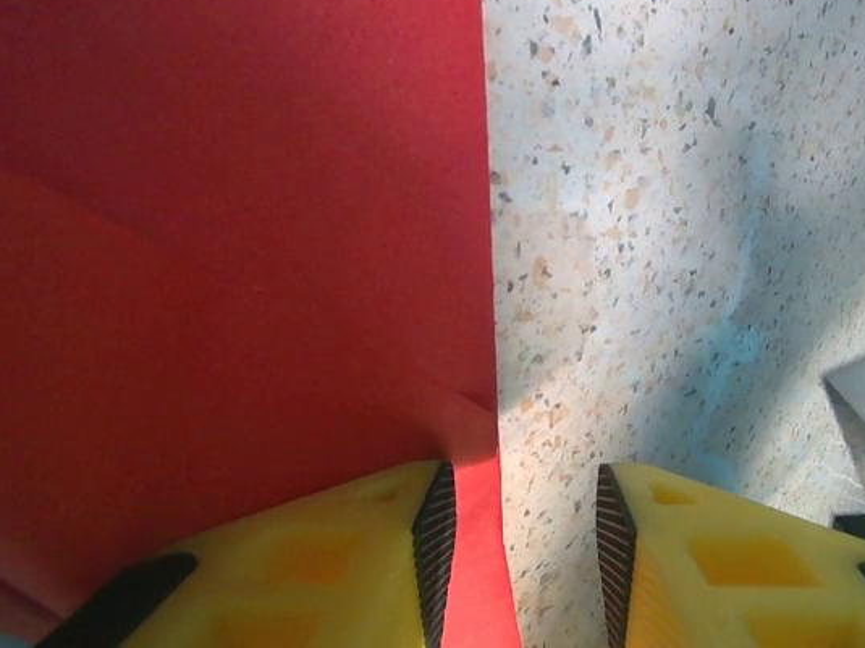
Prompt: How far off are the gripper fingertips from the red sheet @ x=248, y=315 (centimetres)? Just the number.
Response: 4.9

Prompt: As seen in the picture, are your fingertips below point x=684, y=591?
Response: no

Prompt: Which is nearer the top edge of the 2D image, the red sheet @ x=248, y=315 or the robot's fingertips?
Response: the red sheet @ x=248, y=315

